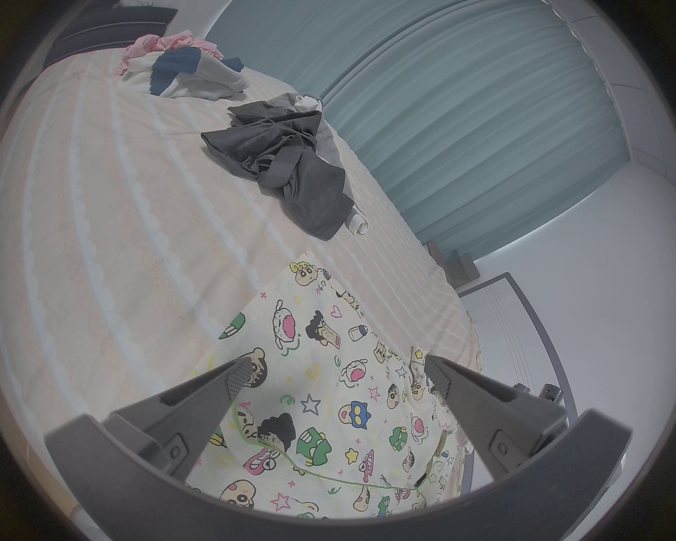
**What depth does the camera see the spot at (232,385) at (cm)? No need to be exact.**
7 cm

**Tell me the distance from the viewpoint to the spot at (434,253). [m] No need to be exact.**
1.40 m

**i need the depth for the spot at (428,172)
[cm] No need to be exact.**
113 cm

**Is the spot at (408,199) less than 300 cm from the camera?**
Yes

